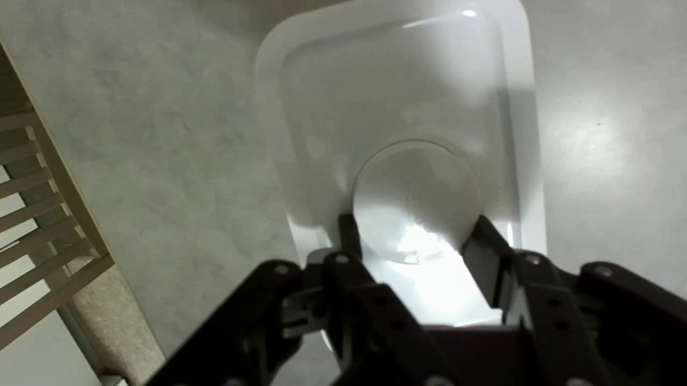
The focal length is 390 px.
What distance separates pixel <575, 183> from the camera? I need it in millimetres. Reply in plain English.
The range from the camera to pixel <575, 183> is 367 mm.
Which is nearer to us in this shot, pixel <99, 111> or the lid at <396, 90>? Reply in plain English.
In the comparison between pixel <99, 111> and the lid at <396, 90>, the closer to the camera is the lid at <396, 90>.
Estimate, in the real 3D scene, the distance from pixel <305, 292> to the lid at <396, 90>. I need it in millimetres. Reply in plain English.
Measured point to point, pixel <305, 292> and the lid at <396, 90> are 88 mm apart.
What distance separates pixel <99, 111> from pixel <356, 115>? I need it in millimetres. Reply in plain English.
The direct distance between pixel <99, 111> and pixel <356, 115> works out to 433 mm.
If I'm looking through this camera, how far away is pixel <627, 90>? I need it in millimetres. Reply in plain English.
Looking through the camera, pixel <627, 90> is about 325 mm away.
Need to know the nearer one: pixel <490, 348> or pixel <305, 292>. Reply in plain English.
Depth-wise, of pixel <490, 348> and pixel <305, 292>, the nearer is pixel <490, 348>.
How much distance separates the camera from pixel <356, 115>? I need it in millimetres. Reply in plain English.
Pixel <356, 115> is at a depth of 161 mm.
Is pixel <378, 19> less than 80 mm from the camera?
no
